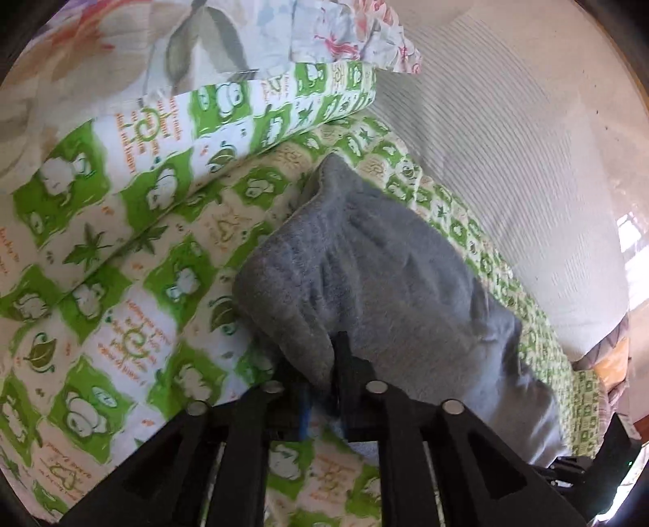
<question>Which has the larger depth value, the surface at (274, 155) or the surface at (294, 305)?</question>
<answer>The surface at (274, 155).</answer>
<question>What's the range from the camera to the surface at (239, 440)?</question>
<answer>About 5.3 cm.</answer>
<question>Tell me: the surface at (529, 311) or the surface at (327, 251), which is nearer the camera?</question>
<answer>The surface at (327, 251).</answer>
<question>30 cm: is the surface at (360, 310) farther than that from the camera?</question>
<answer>No.</answer>
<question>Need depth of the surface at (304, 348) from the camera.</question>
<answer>About 9.6 cm.</answer>
